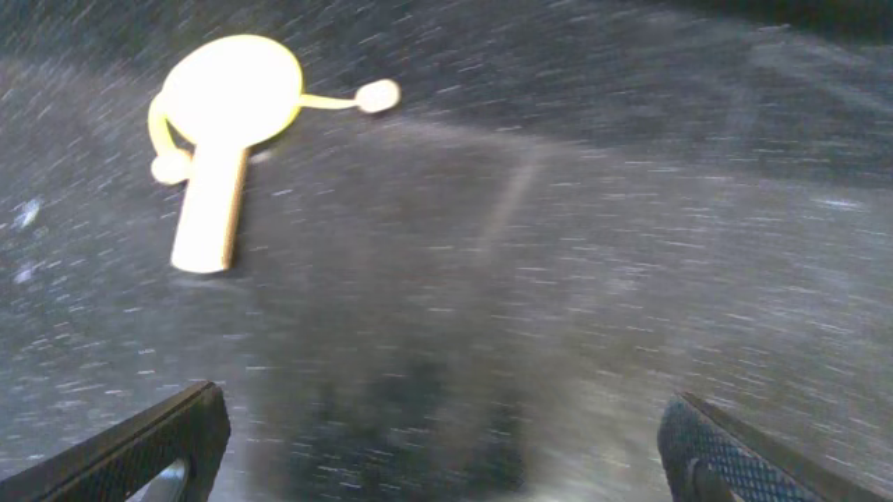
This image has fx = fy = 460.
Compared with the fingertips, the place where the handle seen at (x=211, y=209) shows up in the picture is higher.
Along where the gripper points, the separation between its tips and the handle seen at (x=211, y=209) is 2.9 in.
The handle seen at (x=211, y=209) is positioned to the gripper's left.
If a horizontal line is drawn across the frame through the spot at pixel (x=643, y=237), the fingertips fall below it.
